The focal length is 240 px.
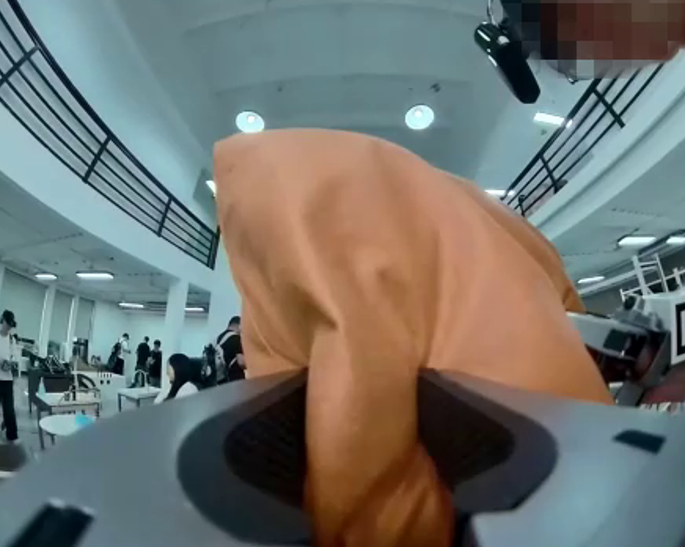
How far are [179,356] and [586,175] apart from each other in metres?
4.52

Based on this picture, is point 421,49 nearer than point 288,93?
Yes

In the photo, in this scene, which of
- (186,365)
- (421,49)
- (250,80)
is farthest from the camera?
(250,80)

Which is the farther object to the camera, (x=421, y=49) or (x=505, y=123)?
(x=505, y=123)

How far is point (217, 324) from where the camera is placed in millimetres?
4523

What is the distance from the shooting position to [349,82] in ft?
12.99

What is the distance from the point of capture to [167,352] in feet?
11.65

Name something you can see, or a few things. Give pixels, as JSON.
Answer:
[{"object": "orange pillow", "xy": [363, 467]}]

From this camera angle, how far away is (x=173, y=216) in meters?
3.96

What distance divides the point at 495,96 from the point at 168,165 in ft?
22.42

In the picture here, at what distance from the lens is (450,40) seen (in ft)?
9.33

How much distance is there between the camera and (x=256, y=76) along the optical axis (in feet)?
12.35

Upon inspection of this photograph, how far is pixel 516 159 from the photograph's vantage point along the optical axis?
17.048 ft

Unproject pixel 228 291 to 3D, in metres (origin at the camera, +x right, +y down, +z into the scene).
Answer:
(-2.316, 0.385, 4.701)

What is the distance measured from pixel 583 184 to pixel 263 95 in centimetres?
583.1

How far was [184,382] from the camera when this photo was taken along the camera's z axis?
1719 mm

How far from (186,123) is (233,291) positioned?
3.45 metres

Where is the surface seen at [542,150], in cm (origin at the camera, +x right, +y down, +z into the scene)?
(298.0, -184.7, 252.4)
